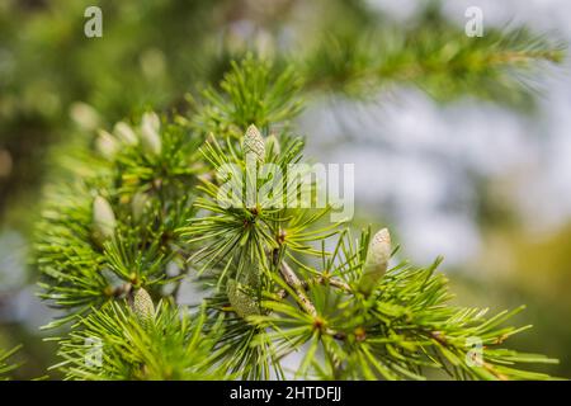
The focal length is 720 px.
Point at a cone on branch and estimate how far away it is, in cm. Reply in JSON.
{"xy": [376, 261], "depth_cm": 37.9}
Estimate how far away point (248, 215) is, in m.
0.406
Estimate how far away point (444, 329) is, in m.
0.385
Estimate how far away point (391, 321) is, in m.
0.386
